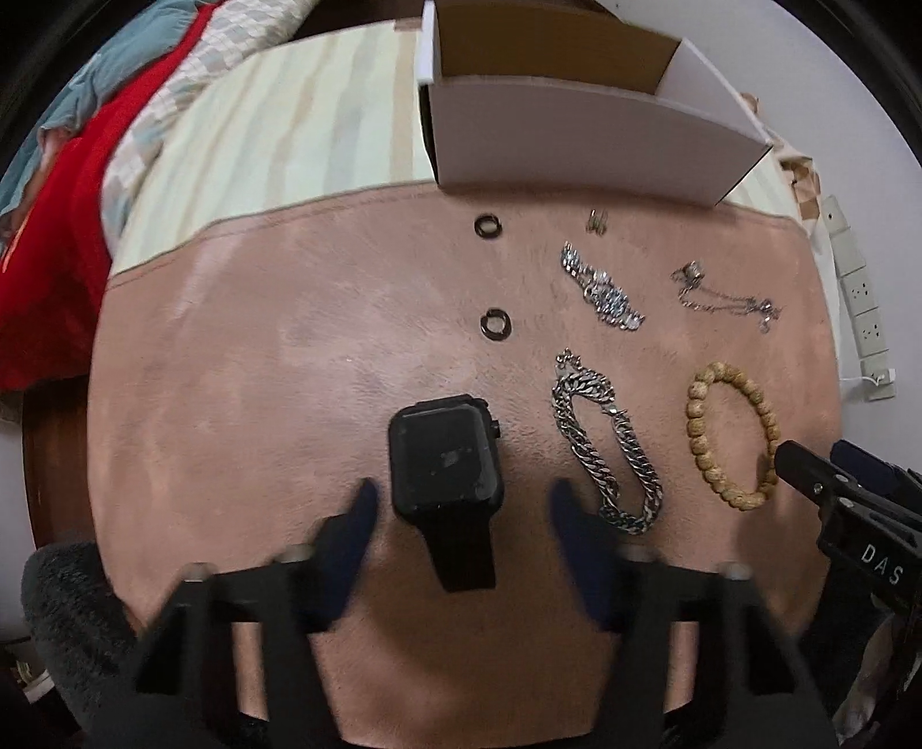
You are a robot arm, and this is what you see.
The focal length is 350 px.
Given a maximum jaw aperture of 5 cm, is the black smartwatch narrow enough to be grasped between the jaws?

yes

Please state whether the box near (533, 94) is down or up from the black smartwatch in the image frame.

up

